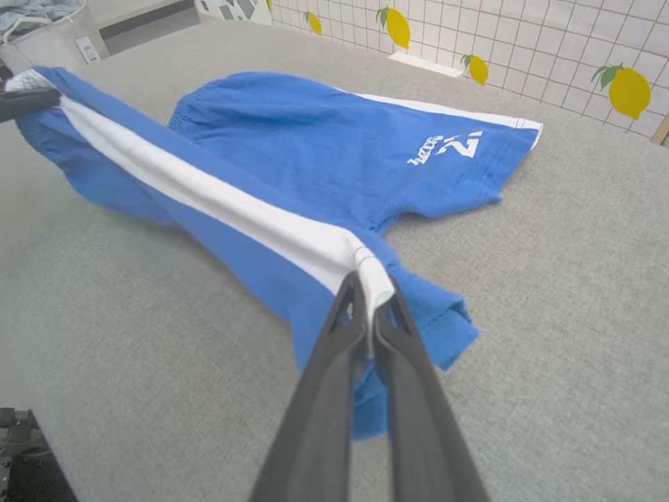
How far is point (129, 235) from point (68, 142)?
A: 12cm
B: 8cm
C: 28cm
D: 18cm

B

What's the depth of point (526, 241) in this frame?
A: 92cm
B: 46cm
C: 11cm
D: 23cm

D

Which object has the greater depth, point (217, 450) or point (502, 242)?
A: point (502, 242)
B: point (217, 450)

A

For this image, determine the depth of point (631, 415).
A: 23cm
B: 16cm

B

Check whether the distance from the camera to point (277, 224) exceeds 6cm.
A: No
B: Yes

B

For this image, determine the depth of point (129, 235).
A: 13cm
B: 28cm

B

